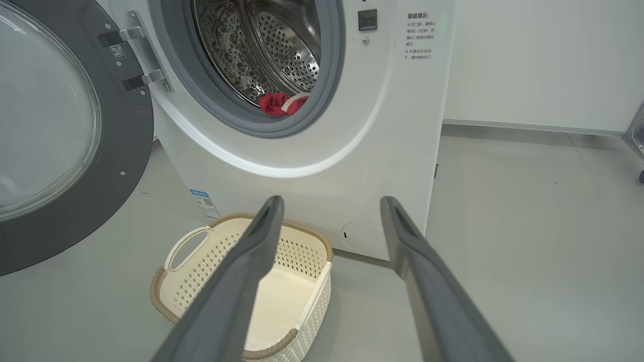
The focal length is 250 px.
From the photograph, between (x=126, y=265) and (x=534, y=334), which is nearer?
(x=534, y=334)

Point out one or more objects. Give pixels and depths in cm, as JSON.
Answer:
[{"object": "machine", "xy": [376, 161], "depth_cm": 36.2}, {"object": "white wall", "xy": [528, 60], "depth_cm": 67.5}]

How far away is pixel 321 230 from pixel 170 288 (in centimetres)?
28.5

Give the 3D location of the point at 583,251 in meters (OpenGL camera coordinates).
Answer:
(0.543, -0.104, -0.481)

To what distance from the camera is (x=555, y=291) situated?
1.410 feet

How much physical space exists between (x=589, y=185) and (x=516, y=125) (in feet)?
0.91

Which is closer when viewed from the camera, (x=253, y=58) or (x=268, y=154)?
(x=268, y=154)

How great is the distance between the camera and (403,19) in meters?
0.24

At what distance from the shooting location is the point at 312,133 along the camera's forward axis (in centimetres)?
39.4

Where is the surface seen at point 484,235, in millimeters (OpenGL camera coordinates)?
(372, -78, -551)

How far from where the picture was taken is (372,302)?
0.47 m

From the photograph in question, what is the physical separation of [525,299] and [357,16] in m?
0.53

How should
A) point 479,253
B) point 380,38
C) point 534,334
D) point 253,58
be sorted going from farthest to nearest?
1. point 253,58
2. point 479,253
3. point 534,334
4. point 380,38

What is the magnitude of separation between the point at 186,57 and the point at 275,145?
21.4 cm

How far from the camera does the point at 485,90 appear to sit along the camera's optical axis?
76.0 centimetres

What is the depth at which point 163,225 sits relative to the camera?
737mm

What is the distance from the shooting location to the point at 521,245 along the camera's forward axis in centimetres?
51.6

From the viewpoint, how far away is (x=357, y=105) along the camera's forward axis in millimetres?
335
